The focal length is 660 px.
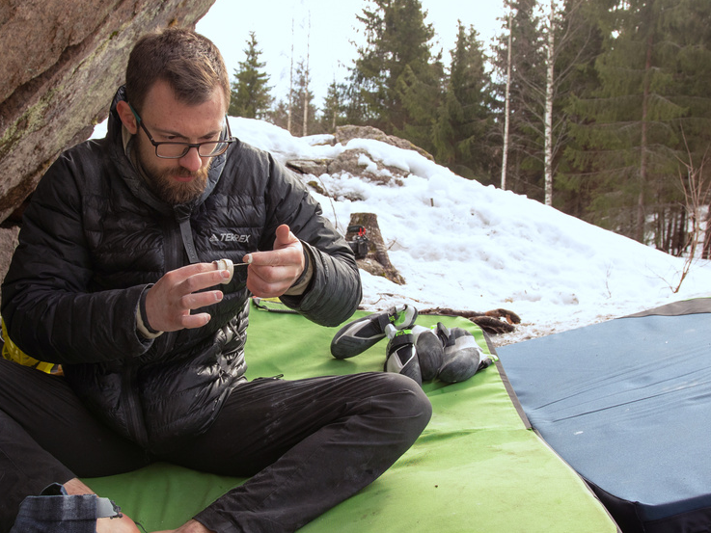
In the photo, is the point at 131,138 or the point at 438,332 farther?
the point at 438,332

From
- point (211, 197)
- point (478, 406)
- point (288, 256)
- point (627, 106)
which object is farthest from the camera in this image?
point (627, 106)

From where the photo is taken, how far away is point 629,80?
56.2 ft

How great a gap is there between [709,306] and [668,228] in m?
16.6

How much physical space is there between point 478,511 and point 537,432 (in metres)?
0.88

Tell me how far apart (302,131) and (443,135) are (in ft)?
24.9

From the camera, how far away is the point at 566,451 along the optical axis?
2.25 m

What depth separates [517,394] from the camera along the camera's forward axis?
115 inches

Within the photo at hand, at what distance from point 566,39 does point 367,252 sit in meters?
14.6

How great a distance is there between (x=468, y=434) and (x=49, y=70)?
2.49m

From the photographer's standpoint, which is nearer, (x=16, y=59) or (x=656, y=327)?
(x=16, y=59)

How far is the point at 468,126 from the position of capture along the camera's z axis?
798 inches

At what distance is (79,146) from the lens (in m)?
1.98

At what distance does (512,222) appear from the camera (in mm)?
8160

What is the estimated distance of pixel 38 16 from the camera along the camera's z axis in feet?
8.67

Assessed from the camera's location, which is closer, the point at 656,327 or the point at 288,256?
the point at 288,256

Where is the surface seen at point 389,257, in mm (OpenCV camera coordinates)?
(330, -83, 6817)

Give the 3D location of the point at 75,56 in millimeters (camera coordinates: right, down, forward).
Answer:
(-1362, -1024, 3106)

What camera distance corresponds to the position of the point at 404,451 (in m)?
1.91

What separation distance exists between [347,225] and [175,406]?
565 centimetres

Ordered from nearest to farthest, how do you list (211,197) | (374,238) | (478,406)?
(211,197), (478,406), (374,238)

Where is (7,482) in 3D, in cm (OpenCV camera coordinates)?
(-89, 55, 156)

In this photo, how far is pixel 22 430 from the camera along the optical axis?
1.68m
